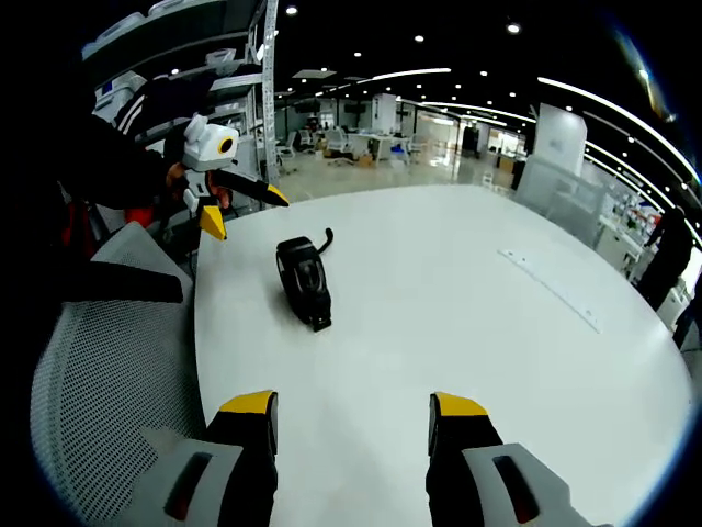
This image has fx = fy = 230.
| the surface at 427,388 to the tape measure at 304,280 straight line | 0.18 metres |
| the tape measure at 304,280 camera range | 0.27 metres |
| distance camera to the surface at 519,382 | 0.20 metres |
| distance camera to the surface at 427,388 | 0.21 metres |
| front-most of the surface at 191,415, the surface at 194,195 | the surface at 191,415 |
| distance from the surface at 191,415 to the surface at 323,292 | 0.22 metres |
